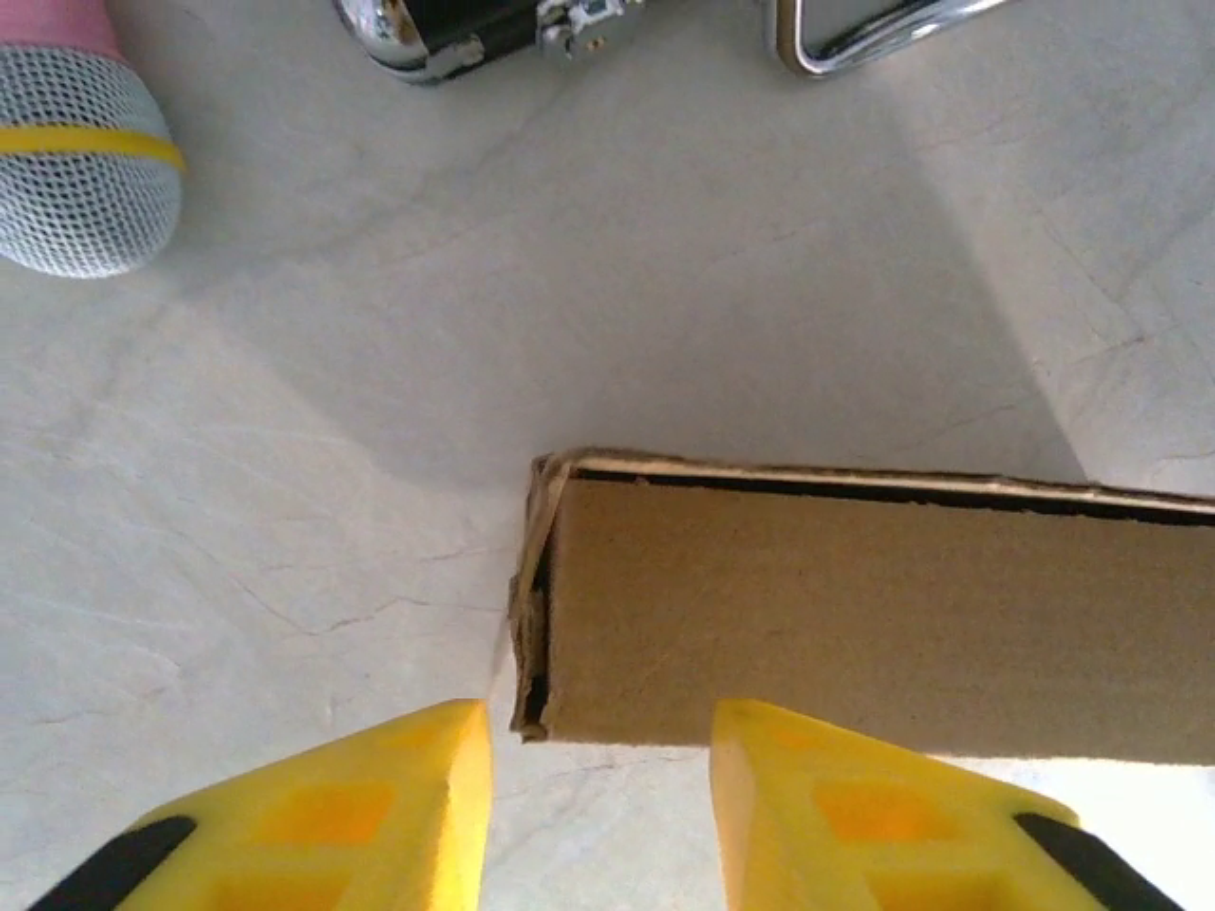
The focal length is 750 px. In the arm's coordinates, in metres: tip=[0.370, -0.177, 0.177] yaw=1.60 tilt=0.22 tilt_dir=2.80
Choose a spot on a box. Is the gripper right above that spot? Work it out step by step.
Box: pixel (955, 615)
Spot straight below the gripper: (561, 448)
Offset right in the image ≈ 0.071 m
Offset up in the image ≈ -0.008 m
Image right, in the arm's axes = (cos(yaw), sin(yaw)) = (cos(1.60), sin(1.60)) = (-0.029, 1.000)
Image up, in the arm's axes = (-sin(yaw), cos(yaw)) = (-1.000, -0.029)
Move = offset right × image right + offset up × image up = 0.071 × (-0.029, 1.000) + (-0.008) × (-1.000, -0.029) = (0.006, 0.071) m
Target = tip + move = (0.370, -0.177) + (0.006, 0.071) = (0.376, -0.106) m
Length of the move = √(0.006² + 0.071²) = 0.071 m
Lined up (within 0.02 m)? 0.071 ≥ 0.02, so no
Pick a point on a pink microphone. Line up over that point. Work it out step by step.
Pink microphone: pixel (90, 160)
Spot straight below the gripper: (561, 448)
Offset right in the image ≈ -0.109 m
Offset up in the image ≈ 0.082 m
Image right, in the arm's axes = (cos(yaw), sin(yaw)) = (cos(1.60), sin(1.60)) = (-0.029, 1.000)
Image up, in the arm's axes = (-sin(yaw), cos(yaw)) = (-1.000, -0.029)
Move = offset right × image right + offset up × image up = -0.109 × (-0.029, 1.000) + 0.082 × (-1.000, -0.029) = (-0.079, -0.111) m
Target = tip + move = (0.370, -0.177) + (-0.079, -0.111) = (0.291, -0.288) m
Length of the move = √((-0.079)² + (-0.111)²) = 0.136 m
Lined up already (within 0.02 m)? 0.136 ≥ 0.02, so no
